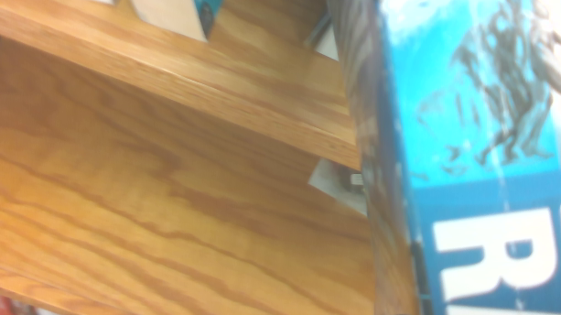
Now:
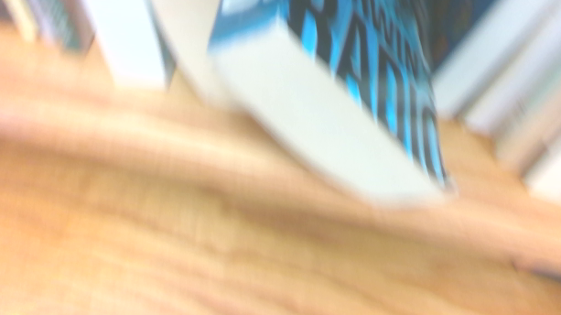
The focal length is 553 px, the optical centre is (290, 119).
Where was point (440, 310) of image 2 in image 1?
[365, 302]
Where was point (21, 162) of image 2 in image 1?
out of view
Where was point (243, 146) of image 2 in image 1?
[167, 57]
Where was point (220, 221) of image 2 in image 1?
[166, 200]
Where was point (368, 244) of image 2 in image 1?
[304, 237]
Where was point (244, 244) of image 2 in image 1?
[187, 224]
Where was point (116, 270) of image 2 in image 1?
[61, 232]
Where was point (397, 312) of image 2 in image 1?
[324, 299]
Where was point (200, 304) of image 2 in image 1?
[137, 271]
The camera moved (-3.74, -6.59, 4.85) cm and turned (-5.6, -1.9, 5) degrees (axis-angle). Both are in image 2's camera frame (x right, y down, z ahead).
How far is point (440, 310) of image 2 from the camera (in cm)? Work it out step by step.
In image 1: (365, 302)
Lens distortion: small
Without the rotation = (365, 302) rotated by (5.6, 1.9, -5) degrees = (395, 237)
Shift in y = 237 - 310 = -73 px
Pixels from centre = 237 - 119 = 118 px
Depth = (focal length * move down - pixels from centre * move ahead) / shift = (553 * (-6.59) - 118 * 4.85) / (-73) = (-3644.27 - 572.3) / (-73) = -4216.57 / (-73) = 57.8 cm
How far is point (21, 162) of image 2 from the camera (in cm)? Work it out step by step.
In image 1: out of view, so can't triangulate
Estimated depth ≈ 56.9 cm
